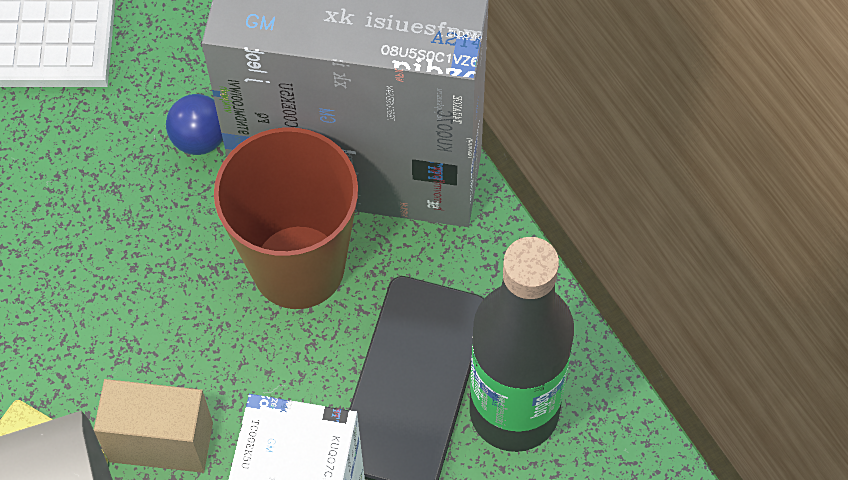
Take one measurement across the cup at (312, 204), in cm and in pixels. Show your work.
Physical size ≈ 8.8 cm
Edge pixels: (235, 247), (356, 181)
Size in pixels = √((356 - 235)² + (247 - 181)²) = 138 px
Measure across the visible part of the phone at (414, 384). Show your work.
Physical size ≈ 6.9 cm
Edge pixels: (362, 369), (462, 398)
Size in pixels = √((462 - 362)² + (398 - 369)²) = 104 px
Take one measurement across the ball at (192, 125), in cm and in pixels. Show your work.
Physical size ≈ 4.1 cm
Edge pixels: (186, 96), (199, 154)
Size in pixels = √((199 - 186)² + (154 - 96)²) = 59 px
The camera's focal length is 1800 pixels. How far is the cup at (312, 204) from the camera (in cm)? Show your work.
Distance = focal length · physical size / size in pixels = 1800 · 8.8 / 138 = 114.8 cm
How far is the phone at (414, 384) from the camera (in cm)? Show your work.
Distance = focal length · physical size / size in pixels = 1800 · 6.9 / 104 = 119.4 cm
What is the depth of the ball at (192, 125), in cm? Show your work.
Distance = focal length · physical size / size in pixels = 1800 · 4.1 / 59 = 125.1 cm
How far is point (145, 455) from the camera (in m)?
1.15
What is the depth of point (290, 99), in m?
1.13
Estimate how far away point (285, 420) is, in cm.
101.3
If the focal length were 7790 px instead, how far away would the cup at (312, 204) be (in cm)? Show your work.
Distance = focal length · physical size / size in pixels = 7790 · 8.8 / 138 = 496.8 cm
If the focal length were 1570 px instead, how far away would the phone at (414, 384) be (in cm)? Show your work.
Distance = focal length · physical size / size in pixels = 1570 · 6.9 / 104 = 104.2 cm
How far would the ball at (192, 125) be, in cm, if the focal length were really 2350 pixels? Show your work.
Distance = focal length · physical size / size in pixels = 2350 · 4.1 / 59 = 163.3 cm
